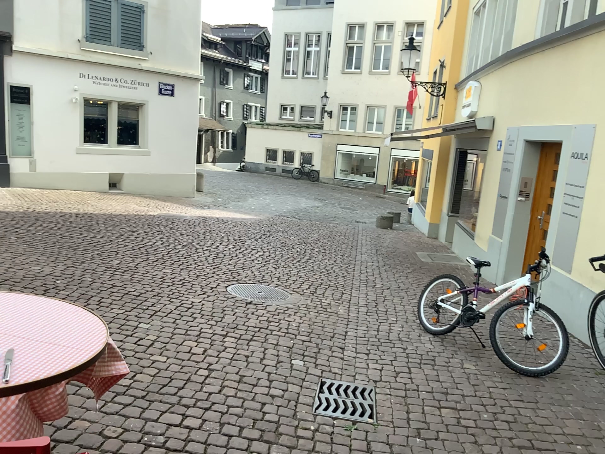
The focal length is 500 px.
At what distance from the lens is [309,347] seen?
13.4 ft

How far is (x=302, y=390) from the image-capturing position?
3.30 metres

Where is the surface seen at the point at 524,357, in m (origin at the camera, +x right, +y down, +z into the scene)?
(1.86, 1.06, 4.13)

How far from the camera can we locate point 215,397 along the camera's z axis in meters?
3.00

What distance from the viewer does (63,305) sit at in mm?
1841

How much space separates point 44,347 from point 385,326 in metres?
3.76

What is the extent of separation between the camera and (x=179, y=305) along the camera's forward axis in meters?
4.64

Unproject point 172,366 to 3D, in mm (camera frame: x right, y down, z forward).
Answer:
(-832, 926, 3350)

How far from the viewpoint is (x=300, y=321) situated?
4.70 metres

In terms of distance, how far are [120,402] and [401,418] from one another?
164 cm

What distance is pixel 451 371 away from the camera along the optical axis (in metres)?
3.87

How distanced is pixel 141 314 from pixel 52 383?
295 centimetres

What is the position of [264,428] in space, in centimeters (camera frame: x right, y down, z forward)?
(-18, 109, 273)

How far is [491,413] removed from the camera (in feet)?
10.4

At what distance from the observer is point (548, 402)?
3.42 meters
